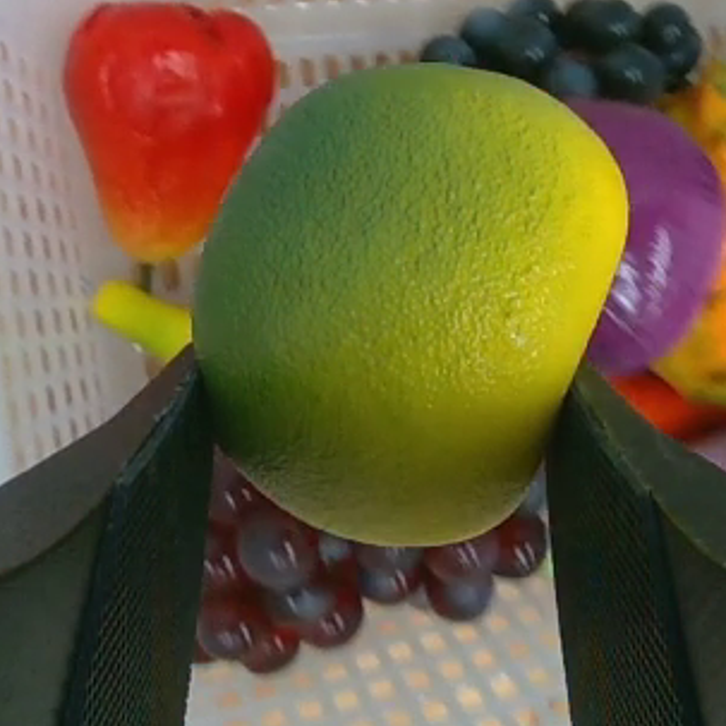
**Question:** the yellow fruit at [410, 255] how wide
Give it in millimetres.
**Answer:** My estimate is 52 millimetres.

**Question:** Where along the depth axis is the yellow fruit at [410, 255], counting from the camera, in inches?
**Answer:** The depth is 4.5 inches.

